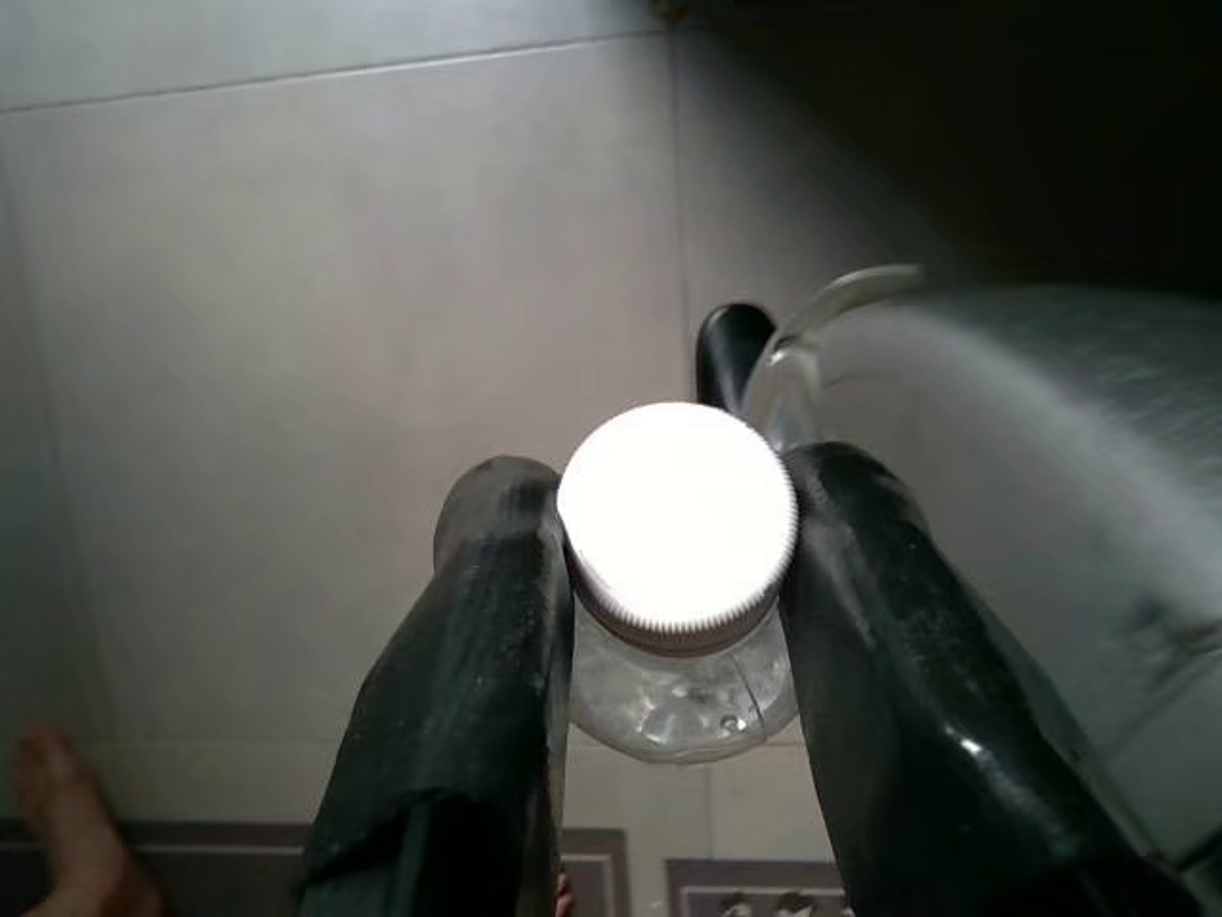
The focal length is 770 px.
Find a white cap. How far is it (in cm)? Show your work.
Pixel: (676, 505)
Opposite edges: (654, 406), (709, 648)
Span in the image = √((709 - 654)² + (648 - 406)²) = 248 px
Real span ≈ 2.9 cm
Distance = focal length · real span / span in the image = 770 · 2.9 / 248 = 9.0 cm
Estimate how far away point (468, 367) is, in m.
0.632
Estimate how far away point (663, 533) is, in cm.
8.5
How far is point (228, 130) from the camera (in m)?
0.621
